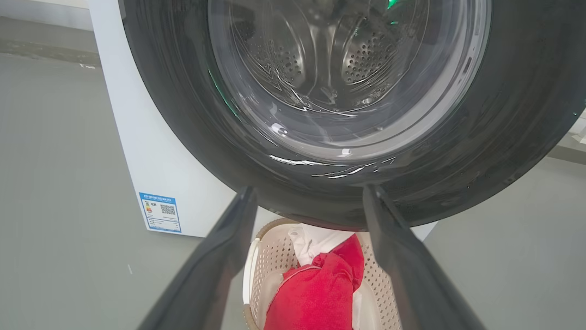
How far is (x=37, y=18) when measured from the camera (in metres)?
1.09

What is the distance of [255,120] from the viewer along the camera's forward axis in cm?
40.3

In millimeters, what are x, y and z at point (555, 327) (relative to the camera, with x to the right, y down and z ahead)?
(605, 377, 561)

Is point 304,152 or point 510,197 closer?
point 304,152

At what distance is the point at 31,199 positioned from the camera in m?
0.63

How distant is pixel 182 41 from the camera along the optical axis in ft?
1.07

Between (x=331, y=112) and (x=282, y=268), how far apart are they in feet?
1.04

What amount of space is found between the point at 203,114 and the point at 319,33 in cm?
20.0

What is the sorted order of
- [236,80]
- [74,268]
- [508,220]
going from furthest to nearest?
[508,220], [74,268], [236,80]

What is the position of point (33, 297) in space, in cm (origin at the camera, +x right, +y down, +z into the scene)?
(-46.5, 23.7, 48.5)

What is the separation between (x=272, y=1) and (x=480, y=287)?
0.76 meters

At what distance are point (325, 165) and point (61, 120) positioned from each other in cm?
90.8

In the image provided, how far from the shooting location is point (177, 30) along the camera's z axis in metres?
0.32

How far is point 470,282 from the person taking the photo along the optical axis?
627mm

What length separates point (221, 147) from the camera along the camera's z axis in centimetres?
40.0

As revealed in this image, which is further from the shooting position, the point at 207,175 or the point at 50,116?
the point at 50,116

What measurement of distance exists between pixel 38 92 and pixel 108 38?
86.3 cm

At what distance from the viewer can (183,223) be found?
0.57m

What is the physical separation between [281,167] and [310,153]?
0.05 meters

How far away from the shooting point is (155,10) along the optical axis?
0.957 ft

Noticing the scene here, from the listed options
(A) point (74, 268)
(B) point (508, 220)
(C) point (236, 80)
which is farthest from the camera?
(B) point (508, 220)

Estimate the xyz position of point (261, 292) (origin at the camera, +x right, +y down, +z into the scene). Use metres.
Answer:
(-0.054, 0.218, 0.469)

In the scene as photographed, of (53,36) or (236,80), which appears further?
(53,36)
